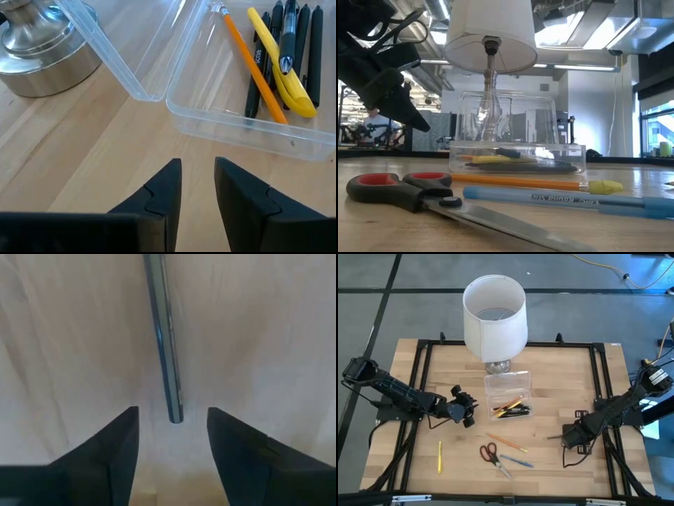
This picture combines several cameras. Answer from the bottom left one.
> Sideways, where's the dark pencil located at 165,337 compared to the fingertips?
0.7 centimeters to the left.
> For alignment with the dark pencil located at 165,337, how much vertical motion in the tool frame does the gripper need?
3.9 centimeters up.
